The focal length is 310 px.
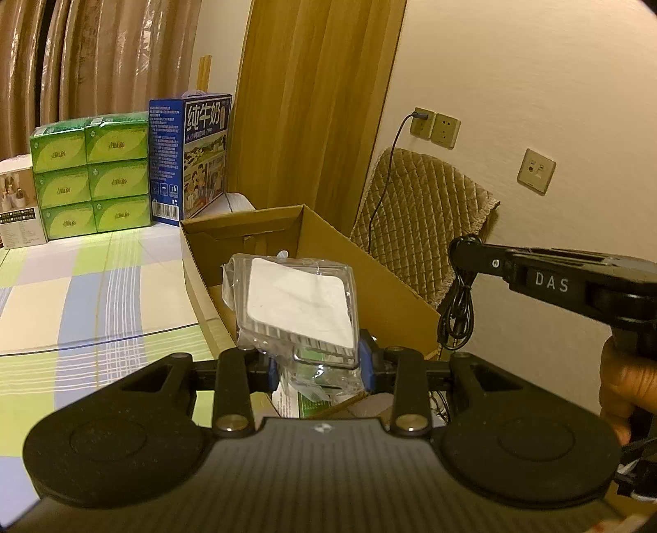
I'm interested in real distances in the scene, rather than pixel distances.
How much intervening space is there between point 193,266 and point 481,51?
85.3 cm

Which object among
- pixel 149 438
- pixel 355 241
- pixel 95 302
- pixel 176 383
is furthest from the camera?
pixel 355 241

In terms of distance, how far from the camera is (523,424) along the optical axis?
0.050 metres

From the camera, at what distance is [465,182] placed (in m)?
0.706

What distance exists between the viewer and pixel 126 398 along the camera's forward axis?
5.9cm

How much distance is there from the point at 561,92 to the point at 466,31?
1.082 ft

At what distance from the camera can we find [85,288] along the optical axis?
41.2 centimetres

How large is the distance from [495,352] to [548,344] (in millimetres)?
171

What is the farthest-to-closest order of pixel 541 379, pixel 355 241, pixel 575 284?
1. pixel 355 241
2. pixel 541 379
3. pixel 575 284

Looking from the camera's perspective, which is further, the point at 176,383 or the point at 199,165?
the point at 199,165

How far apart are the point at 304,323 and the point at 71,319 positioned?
448mm

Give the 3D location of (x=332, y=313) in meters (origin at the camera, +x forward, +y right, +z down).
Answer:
(0.145, 0.005, 0.025)

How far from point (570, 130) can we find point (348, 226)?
0.844 meters

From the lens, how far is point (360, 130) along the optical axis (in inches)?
37.37

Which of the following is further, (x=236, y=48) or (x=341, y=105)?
(x=341, y=105)

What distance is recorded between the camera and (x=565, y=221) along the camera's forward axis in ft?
1.781

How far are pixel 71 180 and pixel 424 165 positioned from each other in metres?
0.880

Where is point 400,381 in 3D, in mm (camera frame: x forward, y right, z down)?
(79, 22, 34)

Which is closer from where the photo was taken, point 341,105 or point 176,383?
point 176,383

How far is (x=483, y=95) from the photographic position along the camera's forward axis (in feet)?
2.105

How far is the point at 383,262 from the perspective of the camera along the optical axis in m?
0.950

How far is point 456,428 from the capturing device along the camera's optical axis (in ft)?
0.178

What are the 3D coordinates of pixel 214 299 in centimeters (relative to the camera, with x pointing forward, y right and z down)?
(46.6, -17.3, 6.3)
